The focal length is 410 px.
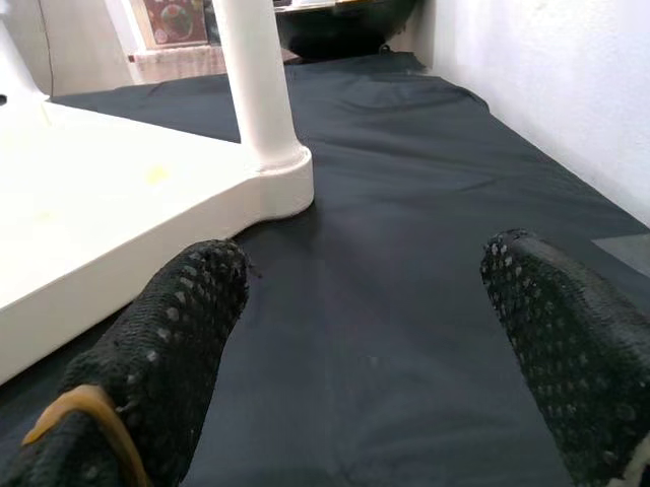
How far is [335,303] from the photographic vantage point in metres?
0.20

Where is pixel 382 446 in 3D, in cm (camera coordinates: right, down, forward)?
(1.9, 7.2, 14.1)

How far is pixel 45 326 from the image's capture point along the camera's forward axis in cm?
18.5

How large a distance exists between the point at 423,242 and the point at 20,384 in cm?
21.4

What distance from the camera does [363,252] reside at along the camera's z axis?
0.782ft

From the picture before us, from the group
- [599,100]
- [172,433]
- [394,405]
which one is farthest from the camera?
[599,100]

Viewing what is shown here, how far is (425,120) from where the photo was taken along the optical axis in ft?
1.42

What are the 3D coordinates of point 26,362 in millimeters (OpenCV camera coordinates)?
(-138, 56, 185)

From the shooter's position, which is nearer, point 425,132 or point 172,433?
point 172,433

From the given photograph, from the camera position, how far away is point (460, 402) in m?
0.15

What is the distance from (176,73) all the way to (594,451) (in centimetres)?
129.3

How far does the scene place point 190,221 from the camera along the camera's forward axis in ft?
0.74

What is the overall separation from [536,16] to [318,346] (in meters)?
0.39

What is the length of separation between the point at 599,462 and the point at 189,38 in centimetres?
130.9

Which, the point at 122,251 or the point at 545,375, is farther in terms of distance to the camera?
the point at 122,251

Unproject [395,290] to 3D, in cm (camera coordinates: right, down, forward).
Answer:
(3.5, 2.6, 20.7)

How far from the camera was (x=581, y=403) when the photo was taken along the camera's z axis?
6.5 cm

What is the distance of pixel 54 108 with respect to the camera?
49.4 cm

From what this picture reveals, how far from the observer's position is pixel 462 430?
142 mm

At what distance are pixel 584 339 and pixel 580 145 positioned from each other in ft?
1.09

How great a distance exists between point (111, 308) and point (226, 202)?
84mm

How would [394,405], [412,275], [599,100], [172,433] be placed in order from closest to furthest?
[172,433] < [394,405] < [412,275] < [599,100]

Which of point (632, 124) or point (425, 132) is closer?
point (632, 124)
